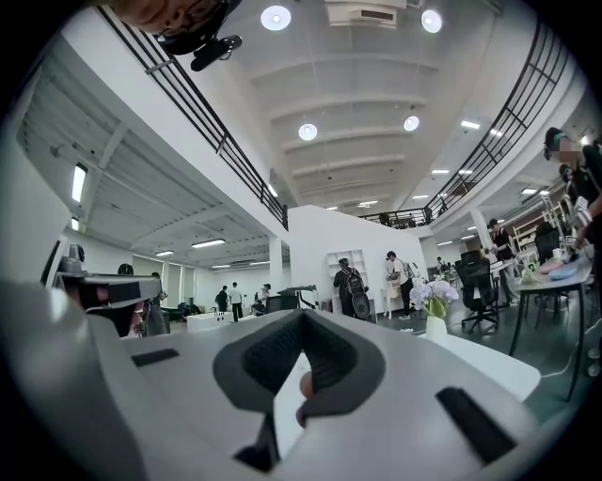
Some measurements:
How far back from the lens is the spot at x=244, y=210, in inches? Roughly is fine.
97 in
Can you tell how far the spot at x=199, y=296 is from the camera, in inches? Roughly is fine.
239 in
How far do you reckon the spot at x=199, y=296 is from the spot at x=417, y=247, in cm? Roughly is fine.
969 cm
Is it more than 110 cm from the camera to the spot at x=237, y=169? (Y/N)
Y
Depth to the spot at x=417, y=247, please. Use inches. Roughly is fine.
155 in
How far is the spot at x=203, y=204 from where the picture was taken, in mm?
2504 mm
